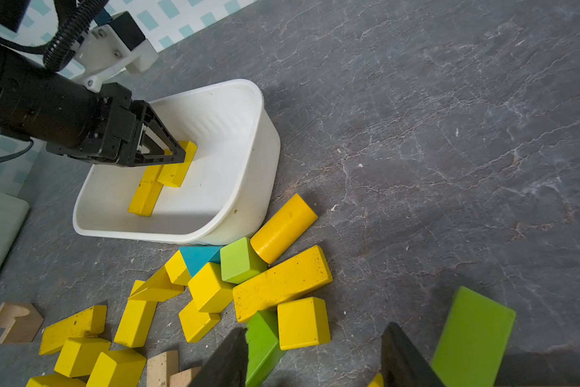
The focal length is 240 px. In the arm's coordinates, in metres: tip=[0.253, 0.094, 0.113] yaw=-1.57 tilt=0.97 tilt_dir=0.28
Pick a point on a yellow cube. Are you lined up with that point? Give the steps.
Yellow cube: at (302, 322)
Where the gripper would land if it went straight down: (364, 341)
Error right in the image: about -0.038 m
Error up in the image: about 0.011 m
Image right, in the arm's axes = (cos(yaw), sin(yaw)) = (cos(-1.57), sin(-1.57)) = (0.001, -1.000)
Image up, in the arm's axes = (-sin(yaw), cos(yaw)) = (1.000, 0.001)
Move = error right * image right + error up * image up = -0.038 * (0.001, -1.000) + 0.011 * (1.000, 0.001) = (0.011, 0.038) m
Target = tip + move = (0.253, 0.094) + (0.011, 0.038) = (0.264, 0.132) m
Length of the move = sqrt(0.011^2 + 0.038^2) = 0.040 m
Lined up (within 0.02 m)? 0.040 >= 0.02, so no
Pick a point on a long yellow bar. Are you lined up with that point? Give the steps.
Long yellow bar: at (146, 194)
Where the gripper would land if it went straight down: (364, 341)
Error right in the image: about -0.273 m
Error up in the image: about 0.158 m
Image right, in the arm's axes = (cos(yaw), sin(yaw)) = (cos(-1.57), sin(-1.57)) = (0.001, -1.000)
Image up, in the arm's axes = (-sin(yaw), cos(yaw)) = (1.000, 0.001)
Move = error right * image right + error up * image up = -0.273 * (0.001, -1.000) + 0.158 * (1.000, 0.001) = (0.158, 0.273) m
Target = tip + move = (0.253, 0.094) + (0.158, 0.273) = (0.411, 0.367) m
Length of the move = sqrt(0.158^2 + 0.273^2) = 0.315 m
Lined up (within 0.02 m)? 0.315 >= 0.02, so no
